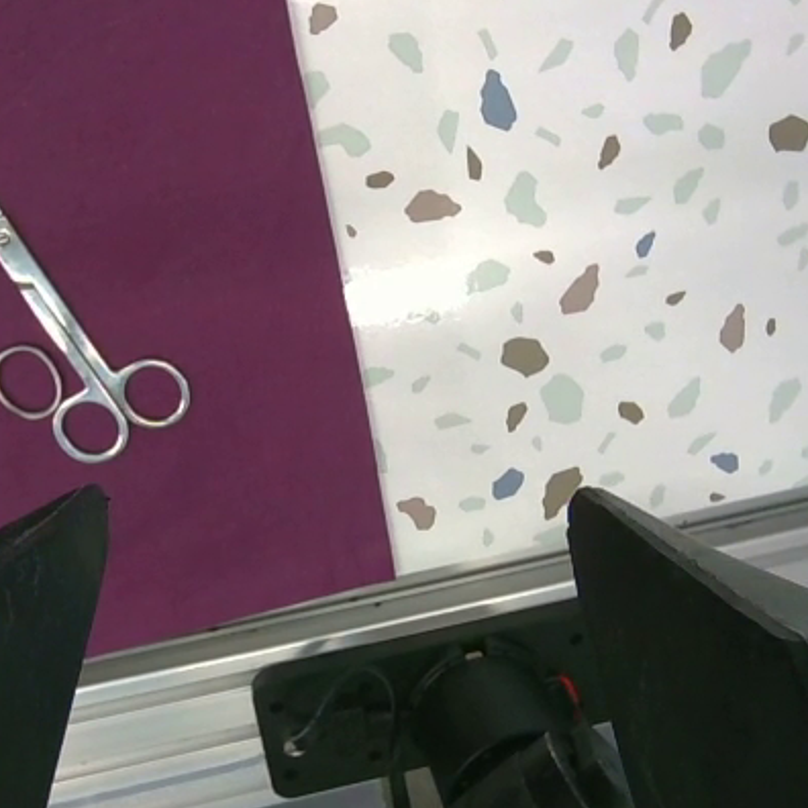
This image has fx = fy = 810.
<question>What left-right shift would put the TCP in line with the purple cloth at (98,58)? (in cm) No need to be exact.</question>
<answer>8 left</answer>
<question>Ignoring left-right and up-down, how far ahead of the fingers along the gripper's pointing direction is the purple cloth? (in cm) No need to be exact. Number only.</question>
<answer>18</answer>
